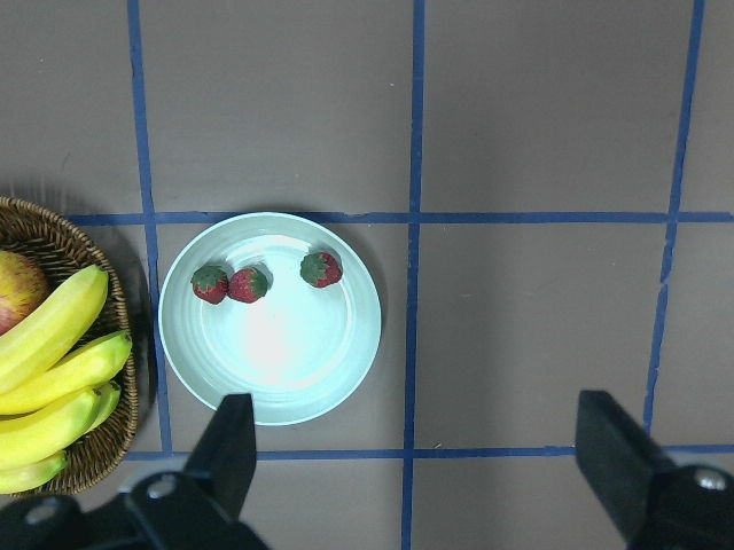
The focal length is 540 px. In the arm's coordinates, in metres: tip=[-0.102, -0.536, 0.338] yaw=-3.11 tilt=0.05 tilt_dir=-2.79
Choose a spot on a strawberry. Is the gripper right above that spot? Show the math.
Strawberry: pixel (319, 268)
Where the gripper would land: (380, 245)
Error right in the image ≈ -0.053 m
Error up in the image ≈ -0.014 m
Image right, in the arm's axes = (cos(yaw), sin(yaw)) = (cos(-3.11), sin(-3.11)) = (-1.000, -0.032)
Image up, in the arm's axes = (-sin(yaw), cos(yaw)) = (0.032, -1.000)
Move = error right × image right + error up × image up = -0.053 × (-1.000, -0.032) + (-0.014) × (0.032, -1.000) = (0.053, 0.016) m
New position = tip + move = (-0.102, -0.536) + (0.053, 0.016) = (-0.049, -0.520) m
Length of the move = √(0.053² + 0.016²) = 0.055 m
Lined up (within 0.02 m)? 0.055 ≥ 0.02, so no
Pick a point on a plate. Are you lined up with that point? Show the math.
Plate: pixel (296, 348)
Where the gripper would land: (380, 245)
Error right in the image ≈ -0.080 m
Error up in the image ≈ -0.096 m
Image right, in the arm's axes = (cos(yaw), sin(yaw)) = (cos(-3.11), sin(-3.11)) = (-1.000, -0.032)
Image up, in the arm's axes = (-sin(yaw), cos(yaw)) = (0.032, -1.000)
Move = error right × image right + error up × image up = -0.080 × (-1.000, -0.032) + (-0.096) × (0.032, -1.000) = (0.077, 0.099) m
New position = tip + move = (-0.102, -0.536) + (0.077, 0.099) = (-0.025, -0.437) m
Length of the move = √(0.077² + 0.099²) = 0.125 m
Lined up (within 0.02 m)? 0.125 ≥ 0.02, so no
